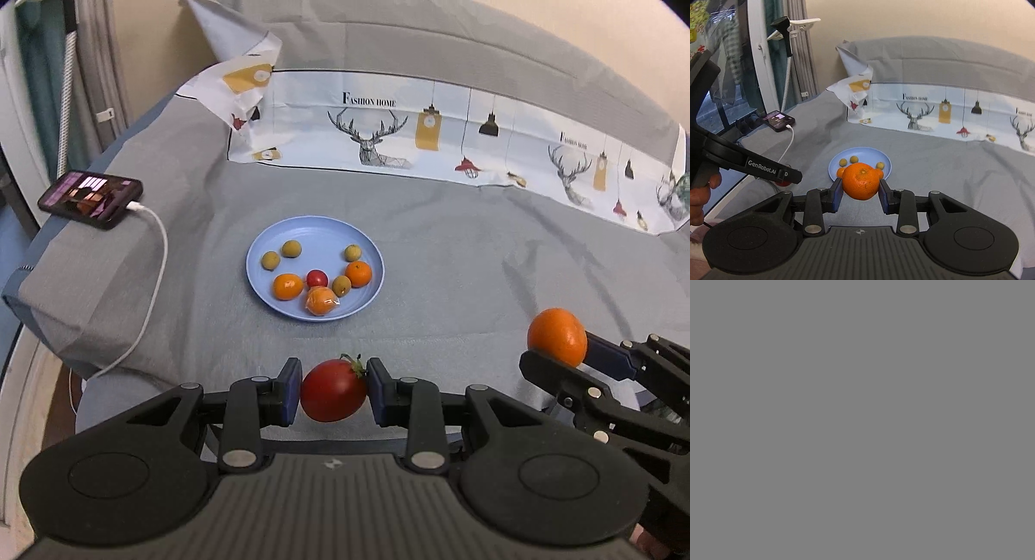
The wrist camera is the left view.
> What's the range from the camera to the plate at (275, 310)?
Approx. 16.1 inches
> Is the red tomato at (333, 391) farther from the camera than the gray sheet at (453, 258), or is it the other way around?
The gray sheet
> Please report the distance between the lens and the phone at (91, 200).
Approx. 10.8 inches
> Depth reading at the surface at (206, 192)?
Approx. 17.8 inches
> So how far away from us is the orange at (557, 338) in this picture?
Approx. 5.1 inches
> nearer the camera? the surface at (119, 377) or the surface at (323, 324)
The surface at (119, 377)
